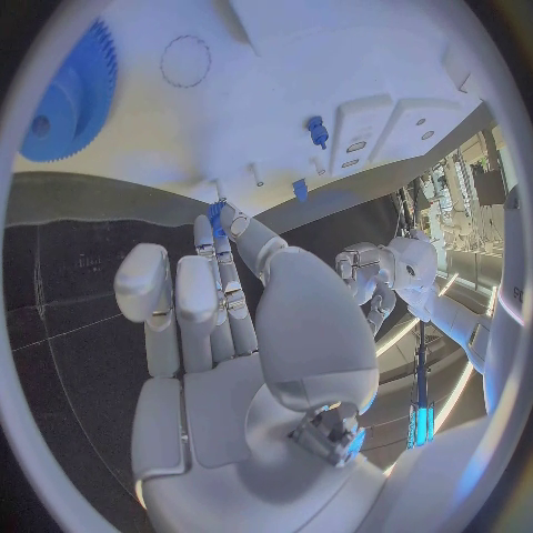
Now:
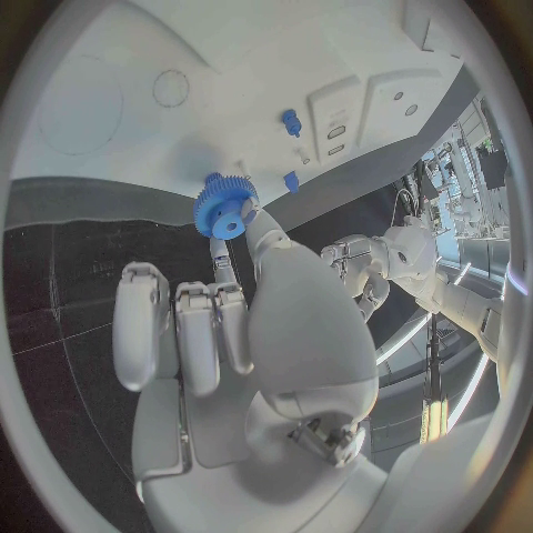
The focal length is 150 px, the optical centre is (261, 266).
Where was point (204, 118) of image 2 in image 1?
[223, 109]
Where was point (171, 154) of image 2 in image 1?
[175, 149]
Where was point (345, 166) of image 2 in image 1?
[353, 177]
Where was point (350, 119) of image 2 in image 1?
[372, 136]
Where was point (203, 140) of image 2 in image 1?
[216, 136]
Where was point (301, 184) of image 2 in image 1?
[308, 192]
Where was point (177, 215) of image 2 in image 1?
[173, 216]
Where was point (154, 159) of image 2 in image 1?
[154, 153]
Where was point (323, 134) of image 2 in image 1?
[344, 147]
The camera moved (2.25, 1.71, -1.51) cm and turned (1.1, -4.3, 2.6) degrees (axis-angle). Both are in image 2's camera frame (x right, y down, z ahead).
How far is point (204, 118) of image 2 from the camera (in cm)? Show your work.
Match in image 1: (223, 109)
Lens distortion: too large to triangulate
Depth ≈ 9.1 cm
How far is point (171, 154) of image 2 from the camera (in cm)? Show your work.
Match in image 1: (175, 149)
Lens distortion: too large to triangulate
Depth ≈ 10.8 cm
